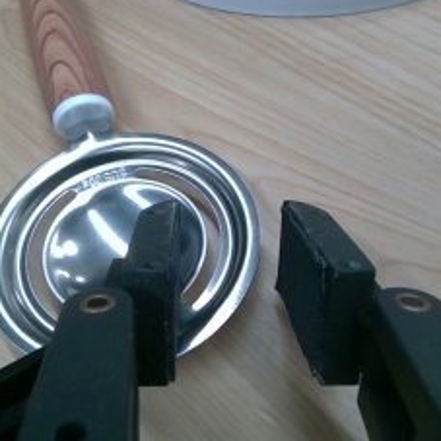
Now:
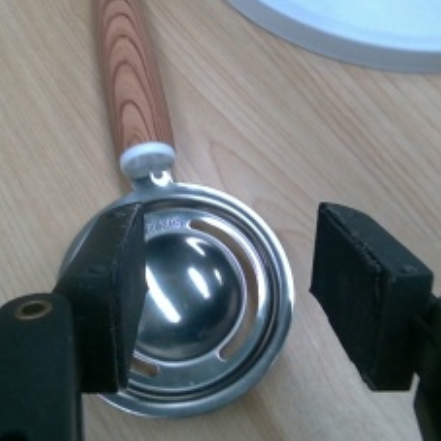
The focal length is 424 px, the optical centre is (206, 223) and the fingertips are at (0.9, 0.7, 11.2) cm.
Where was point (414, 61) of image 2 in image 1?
out of view
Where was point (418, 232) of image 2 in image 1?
out of view
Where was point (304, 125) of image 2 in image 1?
[286, 88]
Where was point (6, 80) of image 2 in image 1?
out of view
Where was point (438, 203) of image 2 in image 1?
out of view
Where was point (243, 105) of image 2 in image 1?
[213, 86]
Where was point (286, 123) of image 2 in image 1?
[265, 91]
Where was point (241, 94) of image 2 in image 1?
[208, 76]
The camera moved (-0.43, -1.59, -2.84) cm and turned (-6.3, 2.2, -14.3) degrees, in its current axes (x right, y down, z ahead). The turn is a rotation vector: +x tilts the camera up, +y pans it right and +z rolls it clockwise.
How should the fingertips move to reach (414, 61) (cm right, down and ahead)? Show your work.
Same point in image 1: out of view, so can't triangulate
Depth by eye ≈ 18.3 cm
Right of the camera ≈ 9.1 cm
Down from the camera ≈ -7.1 cm
Offset = (right, down, depth) - fingertips = (9.1, -7.1, 18.3) - (0.9, 0.7, 11.2) = (8.2, -7.8, 7.1) cm
Is that point where the fingertips would close? no
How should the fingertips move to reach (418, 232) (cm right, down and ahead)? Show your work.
Same point in image 1: out of view, so can't triangulate
Depth by eye ≈ 15.5 cm
Right of the camera = (x - centre x) * depth / focal length = (418 - 206) * 15.5 / 424 = 7.8 cm
Down from the camera = (y - centre y) * depth / focal length = (232 - 223) * 15.5 / 424 = 0.3 cm
Offset = (right, down, depth) - fingertips = (7.8, 0.3, 15.5) - (0.9, 0.7, 11.2) = (6.9, -0.4, 4.3) cm
Is that point where the fingertips would close? no
